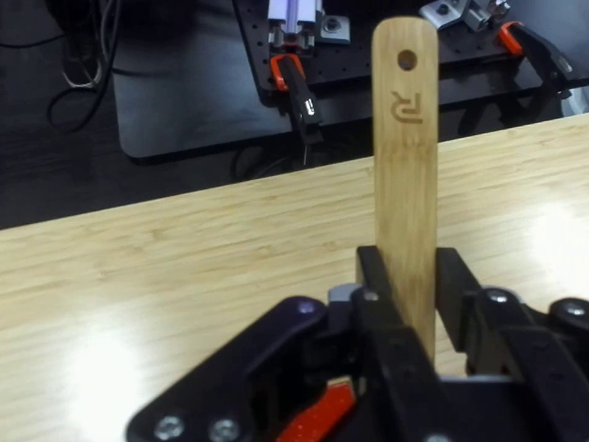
Looking at this photo, what's the depth of the point at (318, 293)?
About 26.0 centimetres
Please report how much more distance separates the camera from the point at (478, 97) than from the point at (262, 259).
About 18.7 centimetres
Estimate the camera's range to the point at (145, 380).
About 24.0 centimetres
Who's farther from the camera here, the point at (523, 38) or the point at (518, 412)?
The point at (523, 38)
What's the as-the-crow-flies distance from the point at (262, 259) to the point at (518, 412)?
About 19.7 centimetres
Checking: how far is the point at (145, 380) from the point at (318, 293)?
About 10.2 centimetres
what is distance of the point at (266, 363) to the camera
About 9.8 centimetres
distance from the point at (523, 38) to the point at (478, 97)?
About 8.0 centimetres
